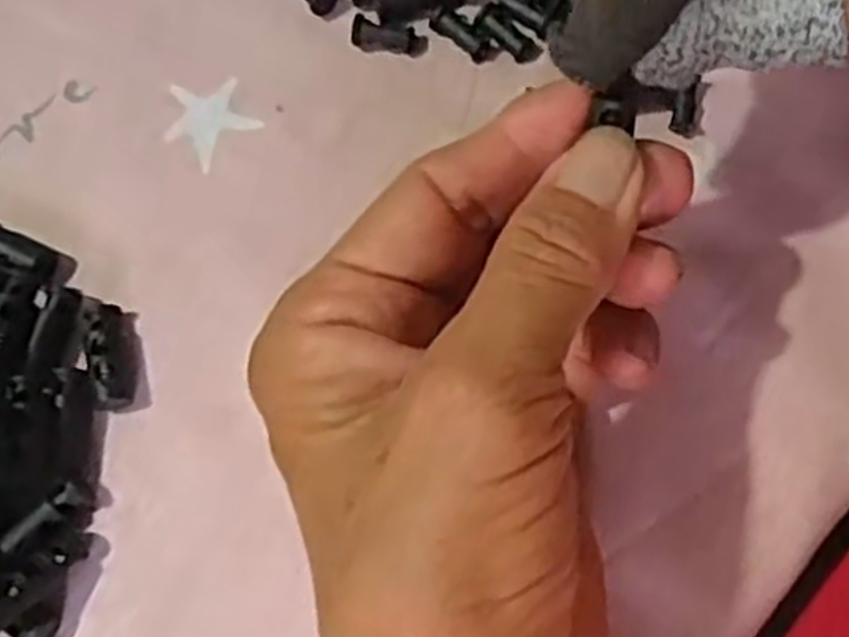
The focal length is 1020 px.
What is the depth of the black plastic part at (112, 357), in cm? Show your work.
Edge pixels: (105, 303), (115, 413)
Physical size ≈ 2.6 cm
Size in pixels = √((115 − 105)² + (413 − 303)²) = 110 px
Depth = focal length × physical size / size in pixels = 1020 × 2.6 / 110 = 24.1 cm
